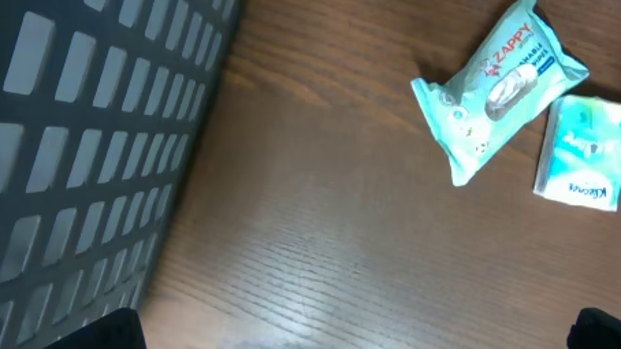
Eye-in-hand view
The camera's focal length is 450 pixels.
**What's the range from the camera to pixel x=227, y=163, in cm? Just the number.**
36.3

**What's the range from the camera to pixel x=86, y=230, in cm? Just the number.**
23.3

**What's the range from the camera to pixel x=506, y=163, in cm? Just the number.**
32.5

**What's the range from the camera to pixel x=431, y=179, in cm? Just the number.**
33.5

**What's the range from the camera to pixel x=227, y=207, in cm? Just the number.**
36.4

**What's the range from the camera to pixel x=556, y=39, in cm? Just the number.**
28.5

